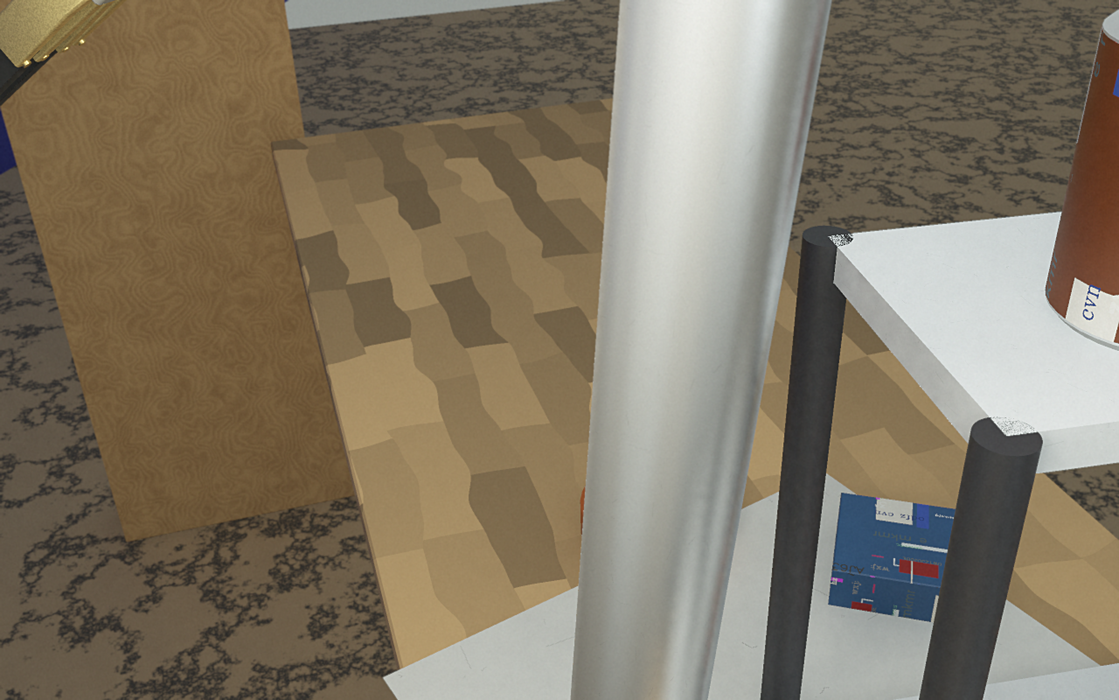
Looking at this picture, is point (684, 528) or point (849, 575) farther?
point (849, 575)

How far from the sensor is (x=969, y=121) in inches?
136.22

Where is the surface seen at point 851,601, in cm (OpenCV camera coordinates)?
(19.1, 16.5, 74.2)

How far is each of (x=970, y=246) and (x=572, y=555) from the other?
0.406 metres

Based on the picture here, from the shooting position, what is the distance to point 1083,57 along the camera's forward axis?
156.54 inches

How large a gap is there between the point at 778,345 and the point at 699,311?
777 millimetres

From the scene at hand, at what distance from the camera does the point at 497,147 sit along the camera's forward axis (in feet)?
4.890

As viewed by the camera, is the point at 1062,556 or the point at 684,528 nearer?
the point at 684,528

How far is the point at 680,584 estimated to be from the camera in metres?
0.334

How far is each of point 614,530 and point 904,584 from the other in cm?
45.4

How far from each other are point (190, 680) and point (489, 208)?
82.3 centimetres

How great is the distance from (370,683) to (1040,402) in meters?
1.364

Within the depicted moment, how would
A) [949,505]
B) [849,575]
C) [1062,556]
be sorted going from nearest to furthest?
[849,575] < [1062,556] < [949,505]

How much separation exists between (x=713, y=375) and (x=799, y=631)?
0.351 meters

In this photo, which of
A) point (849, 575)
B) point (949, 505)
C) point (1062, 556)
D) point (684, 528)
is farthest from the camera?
point (949, 505)

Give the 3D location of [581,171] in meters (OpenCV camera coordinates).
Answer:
(0.028, -0.221, 1.410)

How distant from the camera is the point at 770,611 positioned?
0.603 meters

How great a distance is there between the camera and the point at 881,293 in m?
0.447

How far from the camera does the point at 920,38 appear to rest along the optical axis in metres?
4.233

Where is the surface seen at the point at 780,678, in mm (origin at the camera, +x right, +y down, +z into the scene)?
(120, 179, 618)

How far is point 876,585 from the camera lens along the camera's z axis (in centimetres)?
73.0

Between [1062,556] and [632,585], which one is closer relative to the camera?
[632,585]

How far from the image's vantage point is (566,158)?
1.449 m
